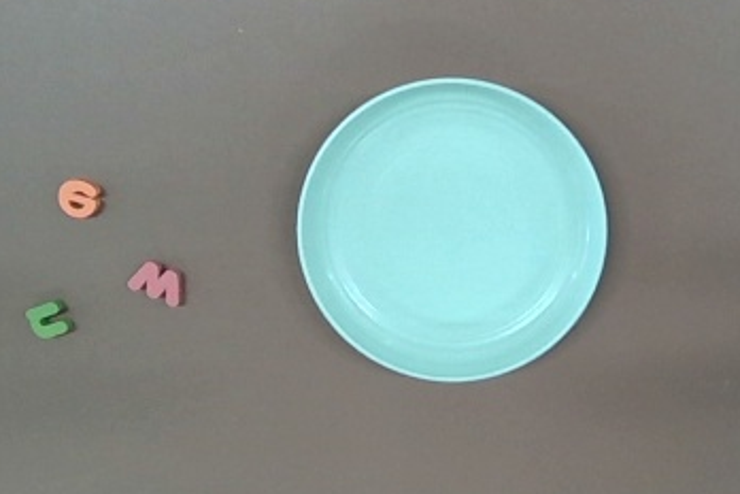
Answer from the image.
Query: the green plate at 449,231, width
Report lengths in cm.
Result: around 19.9 cm
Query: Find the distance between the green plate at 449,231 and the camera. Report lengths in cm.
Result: around 55.0 cm
